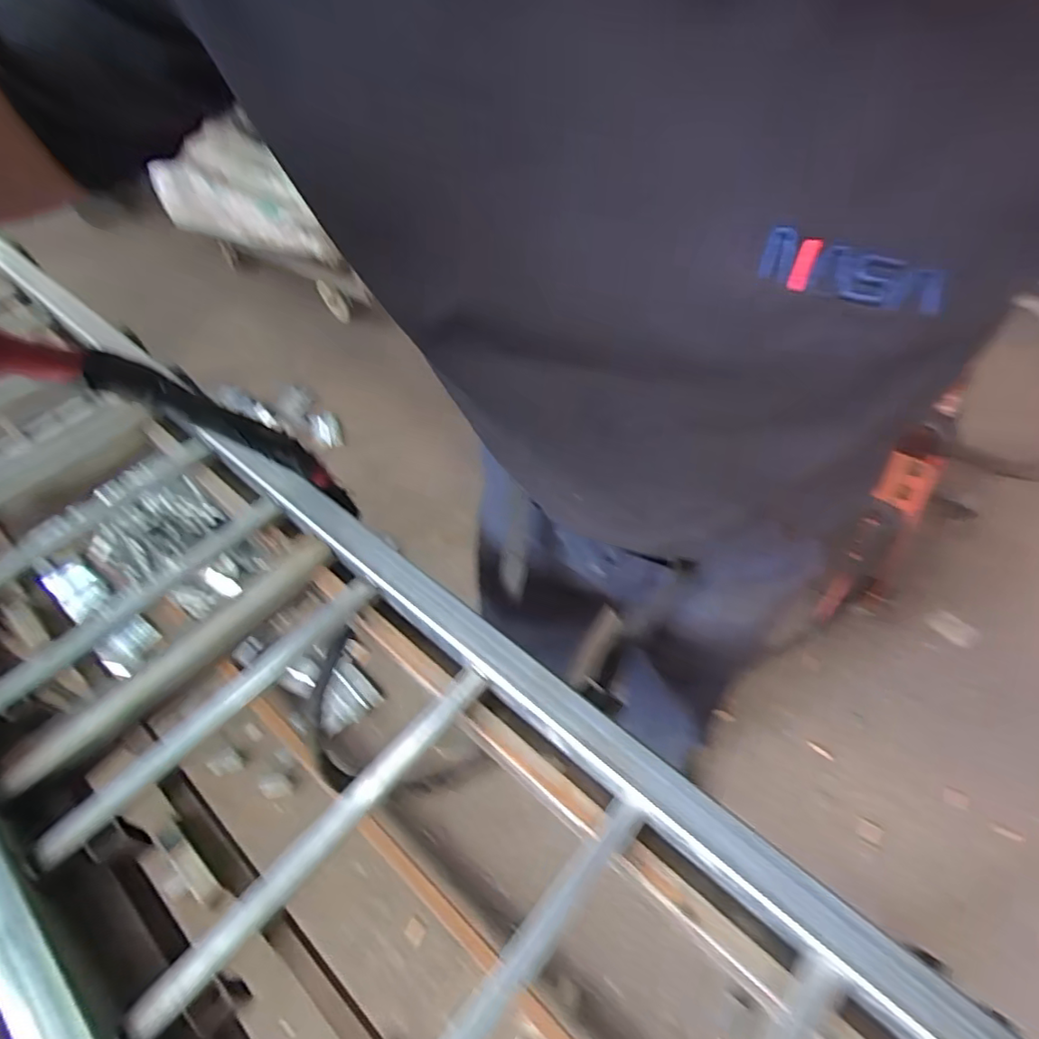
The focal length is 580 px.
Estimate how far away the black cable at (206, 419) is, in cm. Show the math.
Opposite edges: (82, 363), (346, 492)
Physical size ≈ 29.0 cm
Apparent size = √((346 - 82)² + (492 - 363)²) = 294 px
Distance from the camera = focal length × physical size / apparent size = 580 × 29.0 / 294 = 57.2 cm
